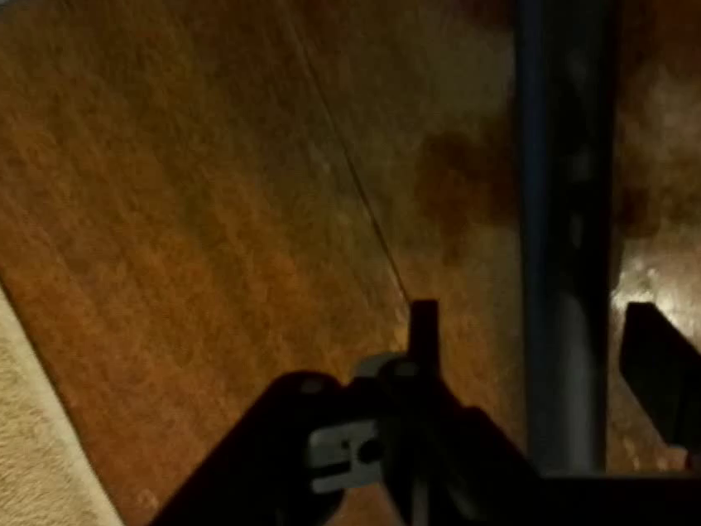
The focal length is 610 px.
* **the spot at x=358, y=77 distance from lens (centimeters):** 17.5
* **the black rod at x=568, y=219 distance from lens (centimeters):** 15.1
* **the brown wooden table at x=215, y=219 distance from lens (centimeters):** 20.6
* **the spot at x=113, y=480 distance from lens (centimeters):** 27.1
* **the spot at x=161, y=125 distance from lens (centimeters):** 19.7
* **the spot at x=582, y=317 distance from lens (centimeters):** 16.0
